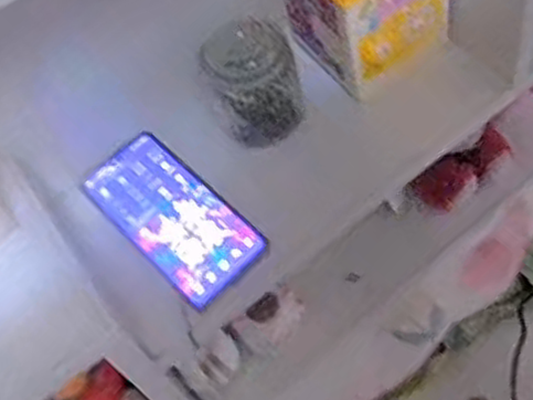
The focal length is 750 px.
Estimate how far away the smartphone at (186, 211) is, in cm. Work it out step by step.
Opposite edges: (113, 153), (236, 281)
True size parallel to the image plane ≈ 14.7 cm
Apparent size = √((236 − 113)² + (281 − 153)²) = 178 px
Depth = focal length × true size ÷ apparent size = 750 × 14.7 ÷ 178 = 61.9 cm
